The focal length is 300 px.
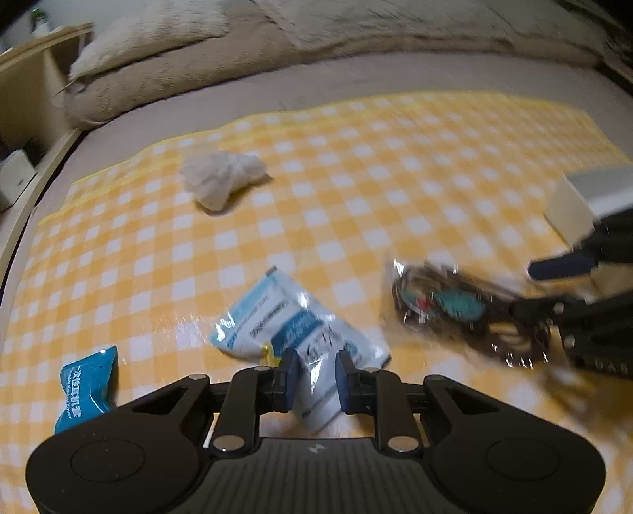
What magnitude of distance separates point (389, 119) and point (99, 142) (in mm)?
515

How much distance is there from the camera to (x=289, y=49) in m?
0.460

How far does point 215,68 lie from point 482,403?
2.157ft

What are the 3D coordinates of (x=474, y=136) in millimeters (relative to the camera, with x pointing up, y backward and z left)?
(190, -292, -197)

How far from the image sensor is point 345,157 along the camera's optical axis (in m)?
0.284

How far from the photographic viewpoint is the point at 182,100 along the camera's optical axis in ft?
1.448

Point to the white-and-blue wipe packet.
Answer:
(294, 334)

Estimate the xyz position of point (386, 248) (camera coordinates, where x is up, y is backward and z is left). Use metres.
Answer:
(0.031, -0.221, -0.054)

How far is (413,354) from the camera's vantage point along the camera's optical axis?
0.174 meters

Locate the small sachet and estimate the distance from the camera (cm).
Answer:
(85, 391), 14.4 cm

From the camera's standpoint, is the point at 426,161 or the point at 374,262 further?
the point at 426,161

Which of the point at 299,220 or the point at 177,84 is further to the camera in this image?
the point at 177,84

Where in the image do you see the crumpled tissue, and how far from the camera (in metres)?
[222, 178], 0.235 metres

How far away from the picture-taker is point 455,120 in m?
0.311

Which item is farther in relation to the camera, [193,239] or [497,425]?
[193,239]

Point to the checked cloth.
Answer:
(356, 189)

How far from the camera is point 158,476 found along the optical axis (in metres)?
0.045

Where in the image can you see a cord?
(454,312)

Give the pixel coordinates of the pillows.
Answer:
[158,35]

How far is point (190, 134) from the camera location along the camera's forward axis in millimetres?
334

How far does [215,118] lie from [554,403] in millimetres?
509

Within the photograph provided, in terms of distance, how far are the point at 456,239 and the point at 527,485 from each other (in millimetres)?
210

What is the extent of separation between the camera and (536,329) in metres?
0.155
